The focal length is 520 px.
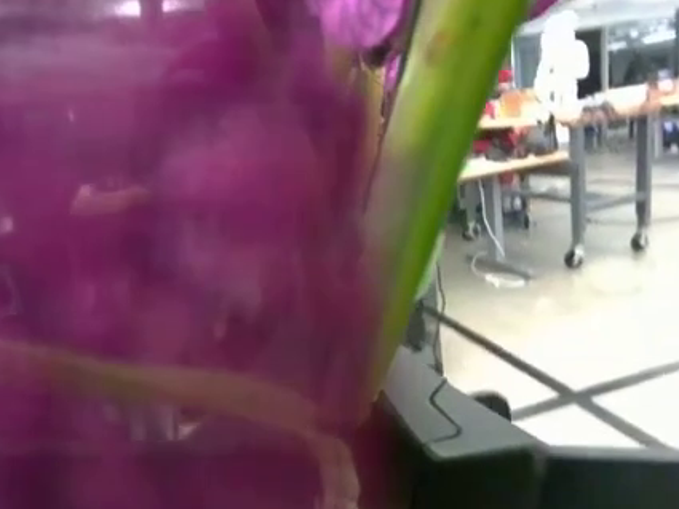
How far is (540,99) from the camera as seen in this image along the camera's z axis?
3.31 m

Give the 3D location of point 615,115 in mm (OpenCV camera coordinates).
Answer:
(1681, -854, 3329)

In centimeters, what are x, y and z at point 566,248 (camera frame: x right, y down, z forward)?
(158.8, -4.6, 383.0)

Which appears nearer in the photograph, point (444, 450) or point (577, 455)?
point (577, 455)

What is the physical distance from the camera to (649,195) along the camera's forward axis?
3.62 m

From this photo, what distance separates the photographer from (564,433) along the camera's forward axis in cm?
190.2

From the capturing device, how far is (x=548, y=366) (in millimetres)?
2337

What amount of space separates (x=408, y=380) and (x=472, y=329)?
2801 millimetres

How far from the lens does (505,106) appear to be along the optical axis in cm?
378.7

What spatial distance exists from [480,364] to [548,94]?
1.84 m

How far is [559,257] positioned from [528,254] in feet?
0.71

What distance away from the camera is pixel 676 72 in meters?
4.86

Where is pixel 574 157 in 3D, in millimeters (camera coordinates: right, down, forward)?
(1450, -609, 3368)

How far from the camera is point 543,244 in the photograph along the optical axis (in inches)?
156.05

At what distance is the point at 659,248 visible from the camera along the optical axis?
3.60 m

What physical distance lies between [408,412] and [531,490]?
0.03 m

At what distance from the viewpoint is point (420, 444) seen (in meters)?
0.06

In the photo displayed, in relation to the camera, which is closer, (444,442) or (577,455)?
(577,455)

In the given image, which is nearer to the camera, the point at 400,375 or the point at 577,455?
the point at 577,455

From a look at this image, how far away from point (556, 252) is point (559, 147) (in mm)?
738

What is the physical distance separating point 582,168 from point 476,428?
3.68 metres
